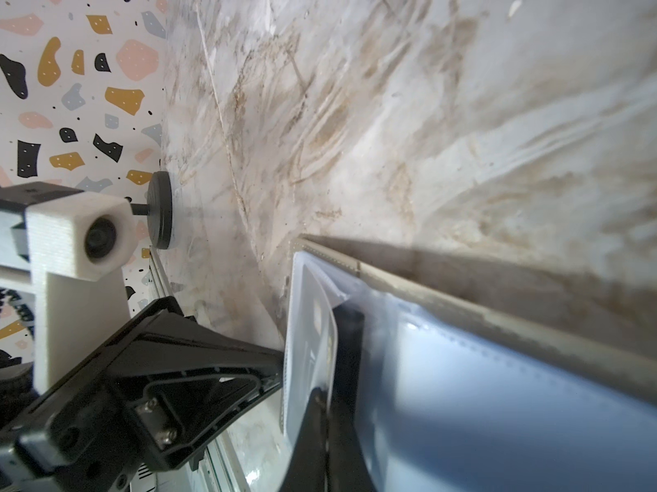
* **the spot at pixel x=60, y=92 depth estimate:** 16.8 in
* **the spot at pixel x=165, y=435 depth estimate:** 5.5 in
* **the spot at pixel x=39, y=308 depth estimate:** 4.6 in
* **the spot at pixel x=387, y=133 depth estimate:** 3.9 in
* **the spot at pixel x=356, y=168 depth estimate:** 4.4 in
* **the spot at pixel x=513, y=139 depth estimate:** 2.7 in
